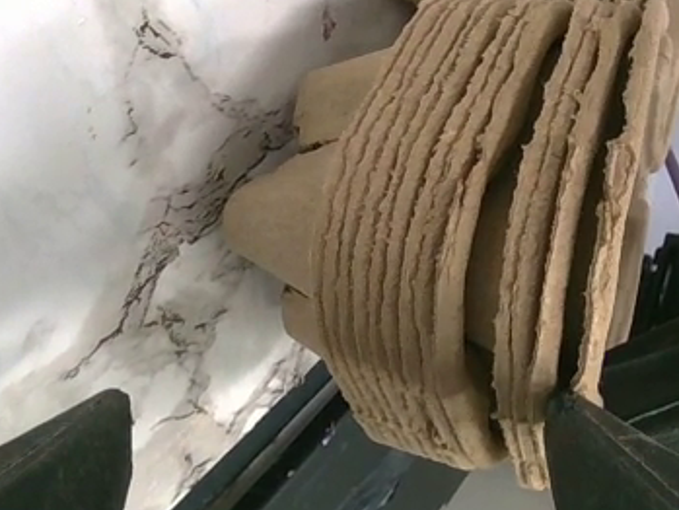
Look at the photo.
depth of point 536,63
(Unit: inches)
6.3 in.
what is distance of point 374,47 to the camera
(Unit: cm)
25.9 cm.
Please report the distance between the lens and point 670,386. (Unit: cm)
16.3 cm.
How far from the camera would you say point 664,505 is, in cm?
8.7 cm.
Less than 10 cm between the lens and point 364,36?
No.
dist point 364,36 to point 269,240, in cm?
9.6 cm.
